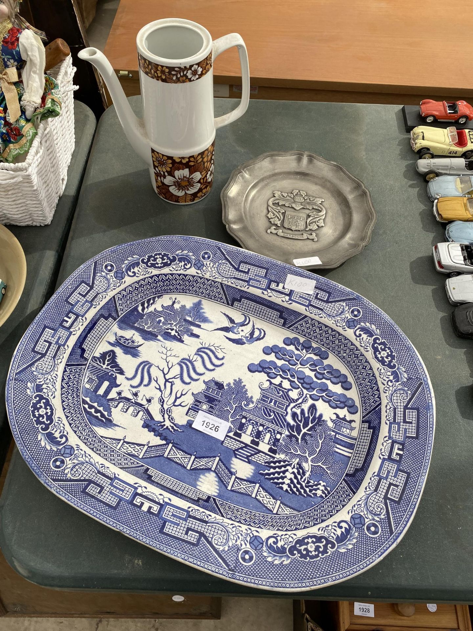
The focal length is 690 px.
distance camera the oval meat plate at 227,410
Roughly is fine.

743 millimetres

please estimate depth for the white ceramic coffee pot
Roughly is fine.

763 millimetres

How far are the oval meat plate at 227,410 and the spot at 177,459 from each other? Roughly is fine.

76 millimetres

Please report how much more distance separates the camera from the spot at 227,73 than from the spot at 177,459. Roughly is fine.

447 millimetres

Which of the spot at 240,489 and the coffee pot handle is the camera farther from?

The coffee pot handle

